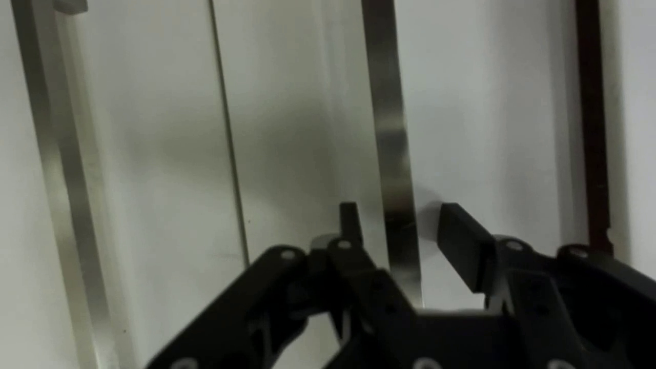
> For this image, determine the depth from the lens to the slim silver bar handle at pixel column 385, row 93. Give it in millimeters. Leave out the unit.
143
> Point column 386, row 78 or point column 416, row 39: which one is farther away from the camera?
point column 416, row 39
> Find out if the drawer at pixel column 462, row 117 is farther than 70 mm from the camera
Yep
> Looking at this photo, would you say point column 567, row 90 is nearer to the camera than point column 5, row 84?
Yep
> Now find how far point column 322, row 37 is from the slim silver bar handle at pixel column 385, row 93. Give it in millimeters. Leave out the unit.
54
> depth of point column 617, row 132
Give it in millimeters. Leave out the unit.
135
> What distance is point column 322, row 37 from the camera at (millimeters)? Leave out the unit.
176
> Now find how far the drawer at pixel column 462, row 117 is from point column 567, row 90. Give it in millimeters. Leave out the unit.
41
